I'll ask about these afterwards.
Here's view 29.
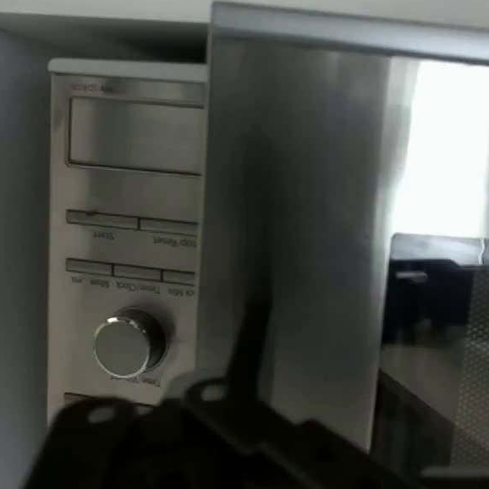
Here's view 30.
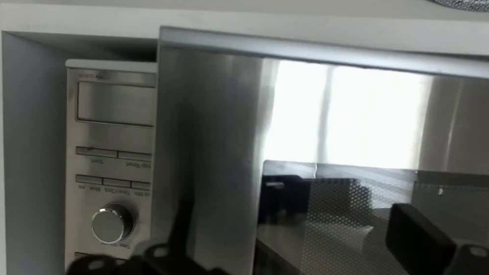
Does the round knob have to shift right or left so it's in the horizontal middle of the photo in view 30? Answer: Right
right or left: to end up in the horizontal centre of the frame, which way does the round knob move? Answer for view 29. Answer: Right
